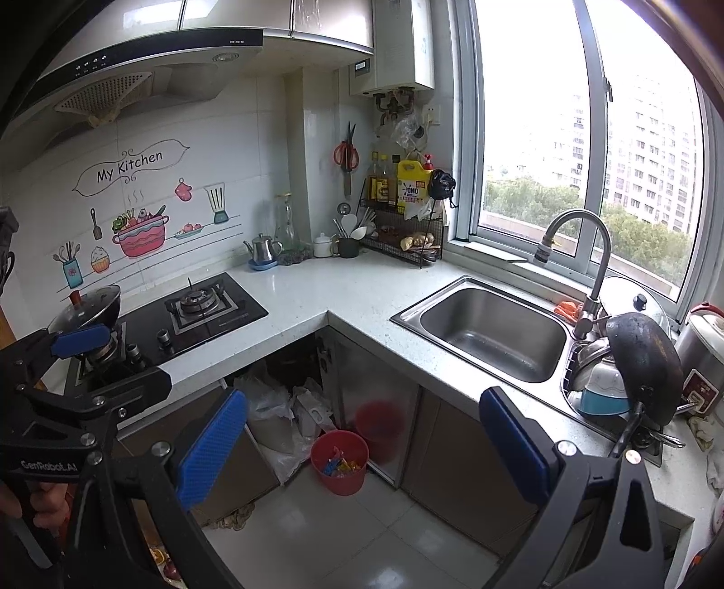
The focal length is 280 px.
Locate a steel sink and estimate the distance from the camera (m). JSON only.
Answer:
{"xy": [491, 330], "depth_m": 0.859}

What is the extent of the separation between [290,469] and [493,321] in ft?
3.115

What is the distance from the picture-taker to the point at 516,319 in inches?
30.51

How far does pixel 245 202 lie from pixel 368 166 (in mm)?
542

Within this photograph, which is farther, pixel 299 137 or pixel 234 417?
pixel 299 137

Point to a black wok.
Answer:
[642,362]

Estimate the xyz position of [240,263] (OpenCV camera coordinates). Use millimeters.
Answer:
(-527, -188, 1060)

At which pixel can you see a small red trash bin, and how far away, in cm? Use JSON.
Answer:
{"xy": [339, 461], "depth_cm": 100.8}

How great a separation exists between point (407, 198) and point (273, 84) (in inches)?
29.25

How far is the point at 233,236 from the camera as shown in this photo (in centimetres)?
100.1

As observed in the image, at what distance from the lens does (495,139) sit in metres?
0.791

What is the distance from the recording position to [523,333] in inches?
30.19

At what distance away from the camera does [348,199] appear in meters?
1.105

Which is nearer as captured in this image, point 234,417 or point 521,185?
point 234,417

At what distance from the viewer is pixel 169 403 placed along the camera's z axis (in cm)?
49.7

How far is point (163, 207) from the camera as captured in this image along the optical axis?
0.749 metres

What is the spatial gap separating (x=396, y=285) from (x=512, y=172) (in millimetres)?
606

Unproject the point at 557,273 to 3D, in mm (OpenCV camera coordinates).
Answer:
(657, -118, 774)

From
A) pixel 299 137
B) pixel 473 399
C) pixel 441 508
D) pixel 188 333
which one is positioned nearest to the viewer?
pixel 473 399

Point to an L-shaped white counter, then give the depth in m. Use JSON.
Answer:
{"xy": [362, 294], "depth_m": 0.819}

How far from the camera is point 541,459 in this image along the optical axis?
0.061 meters

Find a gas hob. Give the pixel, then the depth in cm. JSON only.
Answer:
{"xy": [203, 308], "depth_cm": 72.0}
